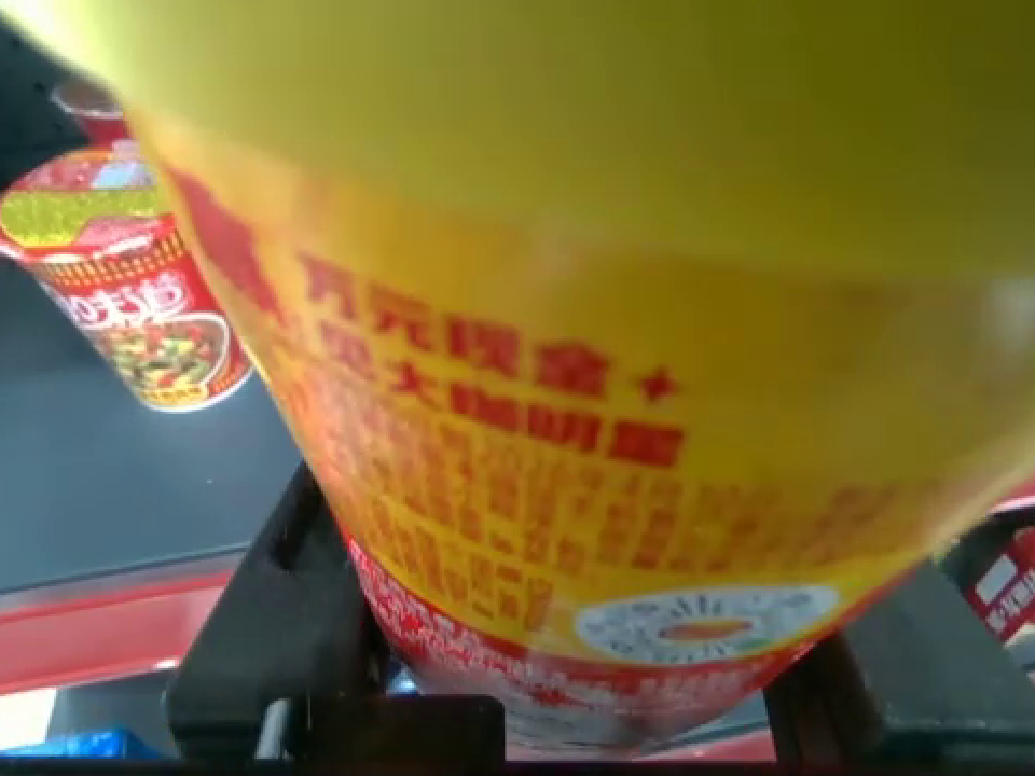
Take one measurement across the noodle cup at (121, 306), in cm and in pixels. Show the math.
Physical size ≈ 12.0 cm
Endpoints: (47, 165), (175, 409)
Size in the image = sqrt((175 - 47)^2 + (409 - 165)^2) = 276 px
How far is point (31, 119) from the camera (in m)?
0.420
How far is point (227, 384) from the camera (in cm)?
34.7
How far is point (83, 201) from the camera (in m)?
0.288
